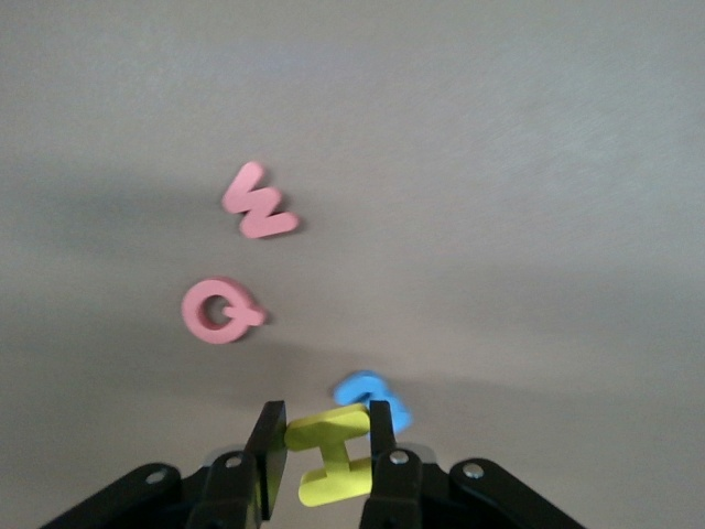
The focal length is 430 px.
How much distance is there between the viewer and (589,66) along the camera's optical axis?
0.19 metres

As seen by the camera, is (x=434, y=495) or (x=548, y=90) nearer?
(x=434, y=495)

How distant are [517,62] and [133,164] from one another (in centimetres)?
18.4

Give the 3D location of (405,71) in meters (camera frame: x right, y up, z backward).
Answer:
(0.023, 0.088, -0.192)

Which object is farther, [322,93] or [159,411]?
[159,411]

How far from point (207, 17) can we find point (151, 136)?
59mm

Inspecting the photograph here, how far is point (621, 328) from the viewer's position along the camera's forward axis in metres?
0.22

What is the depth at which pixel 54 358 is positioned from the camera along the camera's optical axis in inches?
8.74

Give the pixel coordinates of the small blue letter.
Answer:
[370,395]

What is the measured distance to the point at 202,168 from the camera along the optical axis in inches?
7.94

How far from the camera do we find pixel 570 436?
230 millimetres

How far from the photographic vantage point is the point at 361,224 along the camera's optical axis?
0.21 meters

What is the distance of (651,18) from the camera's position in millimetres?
188

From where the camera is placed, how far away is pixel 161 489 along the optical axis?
0.10 meters

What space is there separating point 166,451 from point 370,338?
130 millimetres

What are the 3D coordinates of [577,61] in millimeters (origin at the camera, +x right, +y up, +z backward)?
(101, 93, -191)

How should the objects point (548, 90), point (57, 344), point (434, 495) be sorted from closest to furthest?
1. point (434, 495)
2. point (548, 90)
3. point (57, 344)

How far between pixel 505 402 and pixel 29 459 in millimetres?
263
